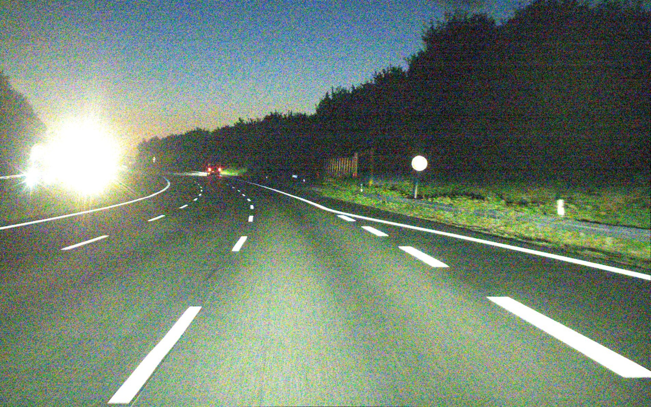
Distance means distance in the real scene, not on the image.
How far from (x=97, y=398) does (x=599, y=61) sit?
119ft

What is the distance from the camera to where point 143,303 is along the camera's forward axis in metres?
14.3

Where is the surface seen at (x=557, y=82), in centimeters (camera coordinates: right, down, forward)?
(865, -428, 4286)

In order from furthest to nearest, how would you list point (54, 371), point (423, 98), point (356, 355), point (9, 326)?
point (423, 98), point (9, 326), point (356, 355), point (54, 371)

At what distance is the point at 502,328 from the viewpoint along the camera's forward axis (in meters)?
12.0

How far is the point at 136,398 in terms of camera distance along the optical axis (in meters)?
8.18

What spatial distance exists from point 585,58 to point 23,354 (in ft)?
115

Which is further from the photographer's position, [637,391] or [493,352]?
[493,352]

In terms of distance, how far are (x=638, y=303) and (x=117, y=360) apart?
7.37 m

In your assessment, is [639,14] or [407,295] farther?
[639,14]

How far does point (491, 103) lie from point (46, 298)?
142 feet

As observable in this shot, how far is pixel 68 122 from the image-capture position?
5881 centimetres

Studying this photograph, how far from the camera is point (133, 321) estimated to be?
12.4 meters

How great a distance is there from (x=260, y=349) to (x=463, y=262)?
11171 mm

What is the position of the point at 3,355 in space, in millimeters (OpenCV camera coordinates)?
(-2757, 1340, 10024)

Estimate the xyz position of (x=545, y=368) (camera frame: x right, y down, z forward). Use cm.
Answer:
(179, 135, 937)

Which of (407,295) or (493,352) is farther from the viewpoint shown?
(407,295)

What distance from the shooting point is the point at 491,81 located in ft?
180

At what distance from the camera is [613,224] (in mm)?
29815

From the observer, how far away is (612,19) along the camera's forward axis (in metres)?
43.9

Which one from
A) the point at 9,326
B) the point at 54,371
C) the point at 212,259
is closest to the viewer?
the point at 54,371

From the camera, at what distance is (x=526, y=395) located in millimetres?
8287

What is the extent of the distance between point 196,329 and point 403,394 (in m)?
4.14
